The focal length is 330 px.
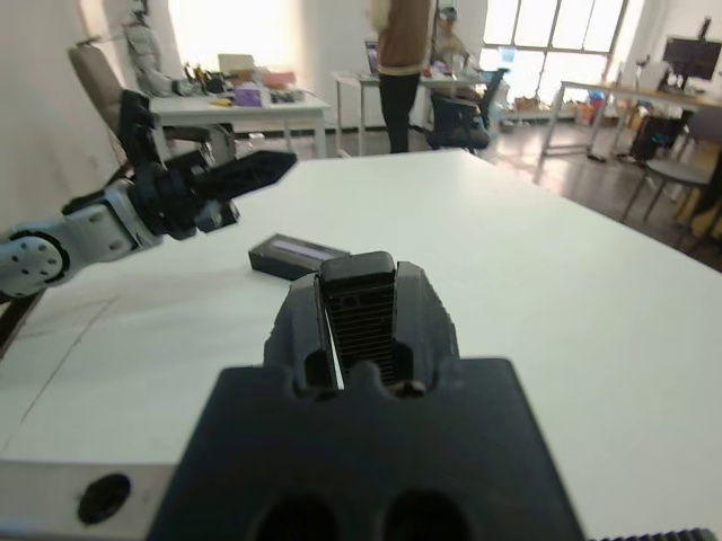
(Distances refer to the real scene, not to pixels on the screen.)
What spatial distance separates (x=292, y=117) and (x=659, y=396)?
1.683m

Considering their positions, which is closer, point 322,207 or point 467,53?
point 322,207

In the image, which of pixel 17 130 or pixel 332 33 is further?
pixel 332 33

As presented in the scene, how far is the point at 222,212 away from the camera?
0.971ft

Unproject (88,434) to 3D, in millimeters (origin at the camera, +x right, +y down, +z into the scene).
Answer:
(-199, 102, 231)

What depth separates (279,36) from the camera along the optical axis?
333.1cm

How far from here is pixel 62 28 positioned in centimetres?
189.4

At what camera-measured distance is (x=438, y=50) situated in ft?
11.195

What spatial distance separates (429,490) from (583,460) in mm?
244

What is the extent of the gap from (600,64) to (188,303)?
5.615 meters

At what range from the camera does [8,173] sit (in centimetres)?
148.7

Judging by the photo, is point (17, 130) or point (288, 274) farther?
point (17, 130)

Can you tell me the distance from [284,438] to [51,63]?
2812mm

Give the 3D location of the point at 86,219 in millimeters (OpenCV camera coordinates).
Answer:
(-227, -56, 263)

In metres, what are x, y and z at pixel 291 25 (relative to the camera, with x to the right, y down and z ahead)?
(-0.809, -2.633, 3.310)

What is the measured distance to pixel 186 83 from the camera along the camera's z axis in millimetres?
1725

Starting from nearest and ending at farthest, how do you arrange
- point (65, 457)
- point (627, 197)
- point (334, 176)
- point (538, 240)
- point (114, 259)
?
point (65, 457) → point (114, 259) → point (538, 240) → point (334, 176) → point (627, 197)

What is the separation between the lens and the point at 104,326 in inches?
12.63

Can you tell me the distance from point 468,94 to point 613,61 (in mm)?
2328

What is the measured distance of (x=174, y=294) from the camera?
36.4 cm

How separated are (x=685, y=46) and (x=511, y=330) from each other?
390.0cm

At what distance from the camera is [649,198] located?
2570mm

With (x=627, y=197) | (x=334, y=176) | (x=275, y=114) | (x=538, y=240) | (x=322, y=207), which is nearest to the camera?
(x=538, y=240)
